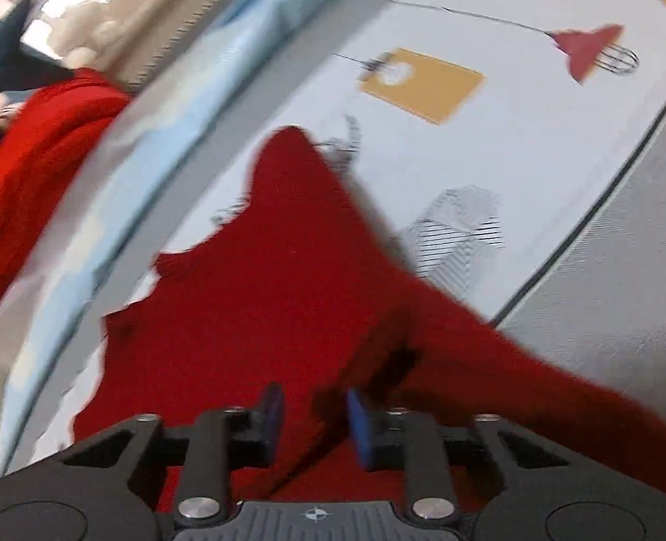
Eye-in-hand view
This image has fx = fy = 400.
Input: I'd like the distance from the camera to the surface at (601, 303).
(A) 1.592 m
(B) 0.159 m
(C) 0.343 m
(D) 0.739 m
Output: (B) 0.159 m
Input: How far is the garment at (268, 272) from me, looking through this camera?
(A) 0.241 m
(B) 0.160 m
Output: (A) 0.241 m
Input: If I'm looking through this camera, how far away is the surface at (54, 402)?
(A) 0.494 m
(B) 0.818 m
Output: (A) 0.494 m
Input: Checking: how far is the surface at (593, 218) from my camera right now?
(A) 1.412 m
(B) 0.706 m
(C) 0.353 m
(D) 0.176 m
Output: (D) 0.176 m
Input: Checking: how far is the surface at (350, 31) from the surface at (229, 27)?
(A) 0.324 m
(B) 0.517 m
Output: (A) 0.324 m
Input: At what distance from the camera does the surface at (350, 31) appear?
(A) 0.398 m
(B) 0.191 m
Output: (A) 0.398 m
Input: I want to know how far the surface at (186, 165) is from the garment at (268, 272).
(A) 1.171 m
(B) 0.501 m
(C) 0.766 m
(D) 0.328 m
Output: (D) 0.328 m
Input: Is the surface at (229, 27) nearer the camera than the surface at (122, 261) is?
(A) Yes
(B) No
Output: (B) No
